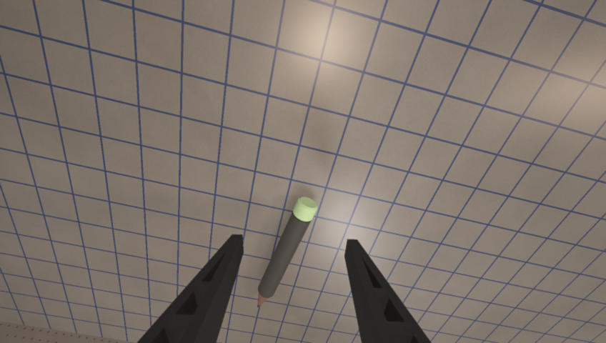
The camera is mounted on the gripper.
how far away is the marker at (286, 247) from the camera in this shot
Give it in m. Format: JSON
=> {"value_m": 0.133}
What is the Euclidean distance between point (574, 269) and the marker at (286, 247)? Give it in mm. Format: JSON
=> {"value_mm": 209}
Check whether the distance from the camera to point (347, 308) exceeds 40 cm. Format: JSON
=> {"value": false}
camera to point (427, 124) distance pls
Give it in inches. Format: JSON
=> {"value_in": 4.5}
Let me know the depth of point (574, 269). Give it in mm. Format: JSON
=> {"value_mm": 153}
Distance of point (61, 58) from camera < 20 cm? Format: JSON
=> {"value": true}
